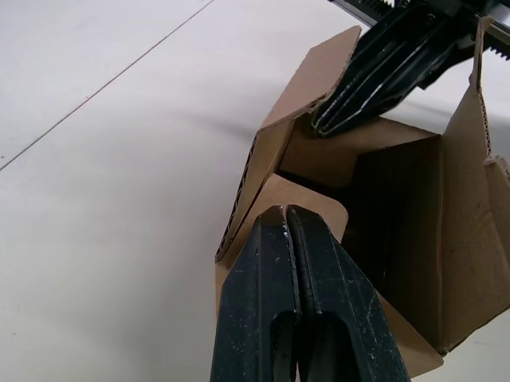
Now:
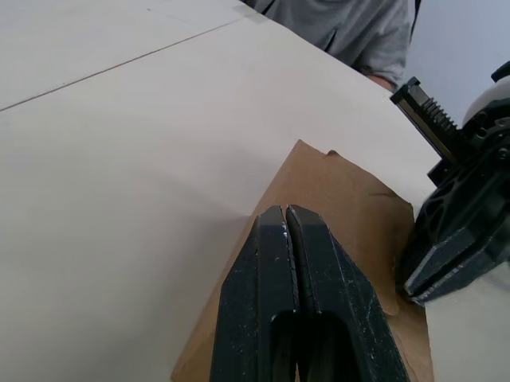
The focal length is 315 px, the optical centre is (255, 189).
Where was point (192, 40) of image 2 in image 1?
[198, 14]
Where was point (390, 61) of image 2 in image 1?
out of view
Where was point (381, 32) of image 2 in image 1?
out of view
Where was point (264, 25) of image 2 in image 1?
out of view
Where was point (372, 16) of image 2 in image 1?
out of view
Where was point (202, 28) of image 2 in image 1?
out of view
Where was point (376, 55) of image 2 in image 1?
out of view
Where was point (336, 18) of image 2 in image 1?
out of view
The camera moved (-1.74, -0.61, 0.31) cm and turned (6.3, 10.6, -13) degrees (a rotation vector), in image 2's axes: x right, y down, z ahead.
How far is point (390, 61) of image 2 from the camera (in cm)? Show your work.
In image 1: out of view, so can't triangulate
Estimated depth ≈ 83.4 cm
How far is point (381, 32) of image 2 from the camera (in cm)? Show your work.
In image 1: out of view, so can't triangulate
Estimated depth ≈ 81.4 cm
